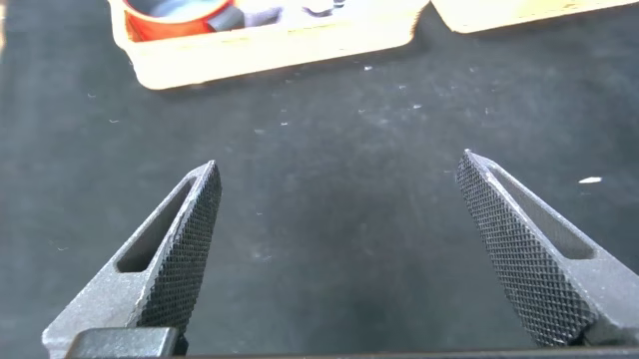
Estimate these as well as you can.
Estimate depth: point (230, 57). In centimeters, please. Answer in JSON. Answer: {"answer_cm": 41.1}
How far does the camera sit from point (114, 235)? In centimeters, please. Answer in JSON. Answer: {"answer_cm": 33.6}
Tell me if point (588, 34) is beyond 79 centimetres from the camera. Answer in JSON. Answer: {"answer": false}
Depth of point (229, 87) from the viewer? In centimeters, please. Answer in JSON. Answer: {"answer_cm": 43.2}
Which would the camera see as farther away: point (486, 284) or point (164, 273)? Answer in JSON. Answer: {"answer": "point (486, 284)"}
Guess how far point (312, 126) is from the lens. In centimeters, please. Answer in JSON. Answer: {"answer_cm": 41.0}
